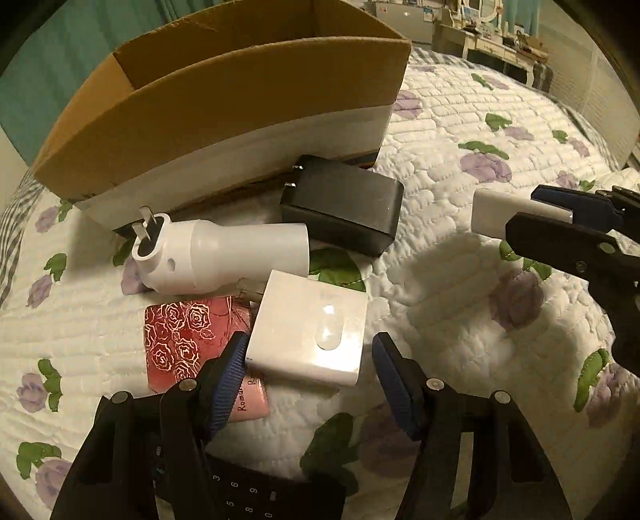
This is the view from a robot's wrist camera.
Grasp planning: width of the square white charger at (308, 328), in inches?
Approximately 1.9 in.
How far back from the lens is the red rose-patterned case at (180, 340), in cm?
Its depth is about 11.6 cm.
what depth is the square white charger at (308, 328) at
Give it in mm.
Somewhere near 105 mm.
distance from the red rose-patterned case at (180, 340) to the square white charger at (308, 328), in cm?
Around 7.1 cm, point to point.
